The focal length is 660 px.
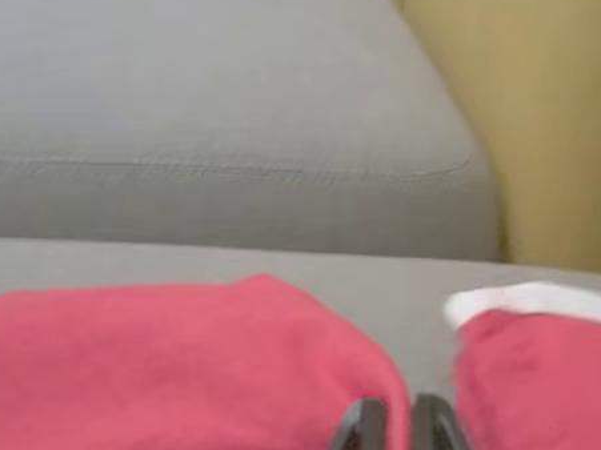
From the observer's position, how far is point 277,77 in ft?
1.820

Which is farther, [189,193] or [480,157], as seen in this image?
[480,157]

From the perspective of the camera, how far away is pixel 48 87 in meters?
0.512

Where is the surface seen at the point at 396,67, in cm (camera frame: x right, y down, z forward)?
(8.8, -13.9, 62.5)

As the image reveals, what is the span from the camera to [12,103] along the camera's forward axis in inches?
19.44

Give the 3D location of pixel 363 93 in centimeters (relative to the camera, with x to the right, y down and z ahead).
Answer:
(5.2, -10.3, 55.6)

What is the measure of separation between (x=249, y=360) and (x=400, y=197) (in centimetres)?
33.4

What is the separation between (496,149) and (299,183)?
7.82 inches

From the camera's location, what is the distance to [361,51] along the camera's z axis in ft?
2.106

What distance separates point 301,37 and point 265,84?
0.410ft

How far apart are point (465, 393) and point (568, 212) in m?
0.312

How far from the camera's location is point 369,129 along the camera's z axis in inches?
19.96

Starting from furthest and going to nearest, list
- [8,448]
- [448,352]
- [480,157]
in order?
1. [480,157]
2. [448,352]
3. [8,448]

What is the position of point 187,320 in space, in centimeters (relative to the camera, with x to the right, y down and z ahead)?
(-3.0, 2.5, 17.9)

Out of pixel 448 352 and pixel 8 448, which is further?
pixel 448 352

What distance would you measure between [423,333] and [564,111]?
26.7 cm

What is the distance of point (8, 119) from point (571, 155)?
375mm

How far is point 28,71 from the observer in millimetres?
528

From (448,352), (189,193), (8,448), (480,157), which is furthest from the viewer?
(480,157)

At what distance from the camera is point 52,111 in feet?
1.606

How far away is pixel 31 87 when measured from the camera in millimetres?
510

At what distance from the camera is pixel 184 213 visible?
464 mm

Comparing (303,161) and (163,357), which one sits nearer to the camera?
(163,357)
